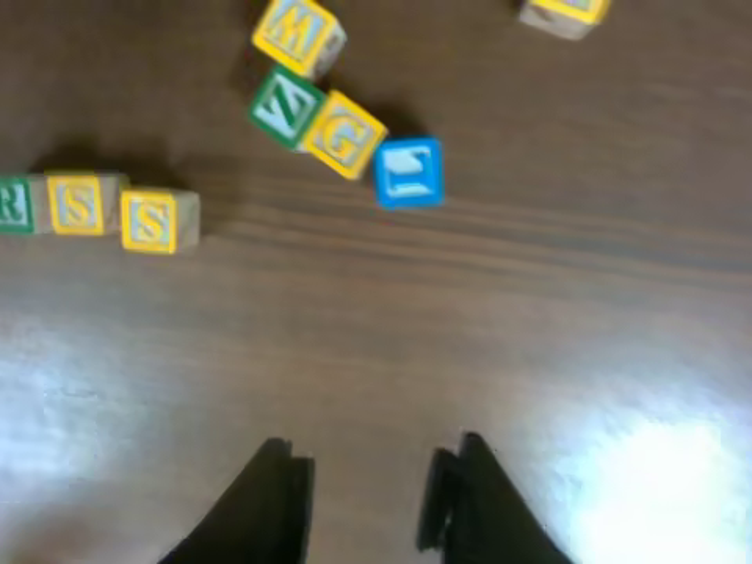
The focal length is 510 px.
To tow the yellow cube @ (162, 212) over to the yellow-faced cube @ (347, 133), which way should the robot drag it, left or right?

right

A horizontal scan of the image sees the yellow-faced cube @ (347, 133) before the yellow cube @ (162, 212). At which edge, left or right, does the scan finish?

left

